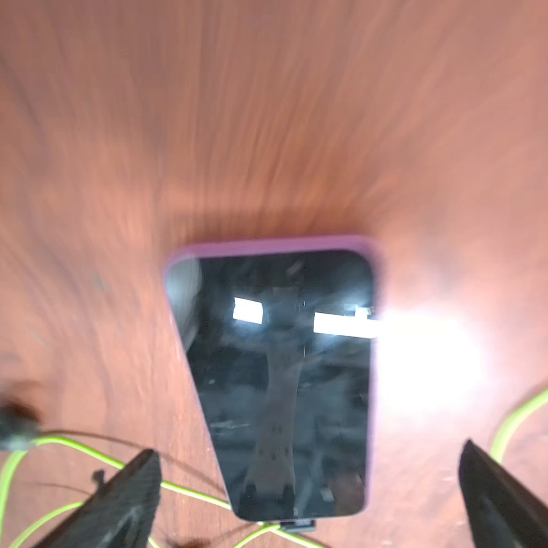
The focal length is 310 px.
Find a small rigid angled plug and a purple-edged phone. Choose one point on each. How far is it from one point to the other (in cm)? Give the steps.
Small rigid angled plug: pixel (9, 432), depth ≈ 12.8 cm
Purple-edged phone: pixel (271, 303), depth ≈ 11.1 cm
Gap across the image ≈ 12.4 cm
Depth gap = 12.8 − 11.1 = 1.7 cm
Total distance = √(gap across the image² + depth gap²) = √(12.4² + 1.7²) = 12.5 cm
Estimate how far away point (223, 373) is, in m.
0.12
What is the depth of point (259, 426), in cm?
13.8
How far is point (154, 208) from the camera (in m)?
0.10
